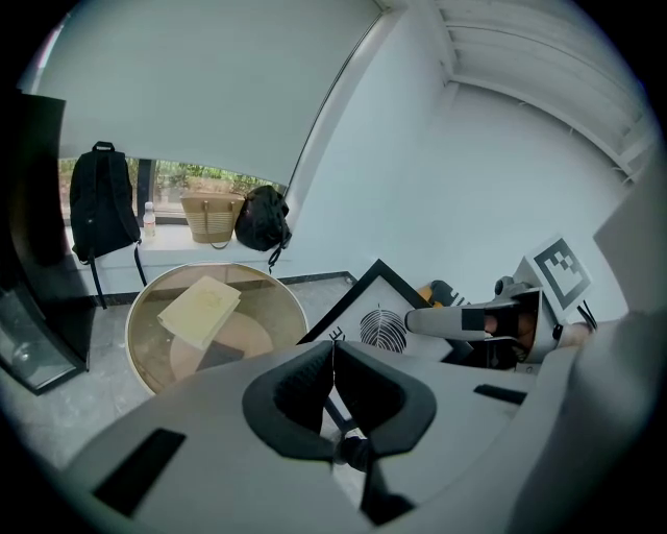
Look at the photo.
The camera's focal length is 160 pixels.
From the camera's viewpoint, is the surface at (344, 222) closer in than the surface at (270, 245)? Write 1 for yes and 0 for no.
0
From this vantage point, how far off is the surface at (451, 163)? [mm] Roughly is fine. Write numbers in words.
one thousand two hundred thirteen millimetres
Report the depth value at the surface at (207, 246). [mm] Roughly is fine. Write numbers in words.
seven hundred seventy-three millimetres
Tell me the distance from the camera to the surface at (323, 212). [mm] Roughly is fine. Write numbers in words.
one thousand one hundred eighty-eight millimetres
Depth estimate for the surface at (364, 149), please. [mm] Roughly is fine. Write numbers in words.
one thousand thirty-nine millimetres
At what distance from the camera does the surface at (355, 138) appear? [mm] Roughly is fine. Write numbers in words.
nine hundred thirty-one millimetres
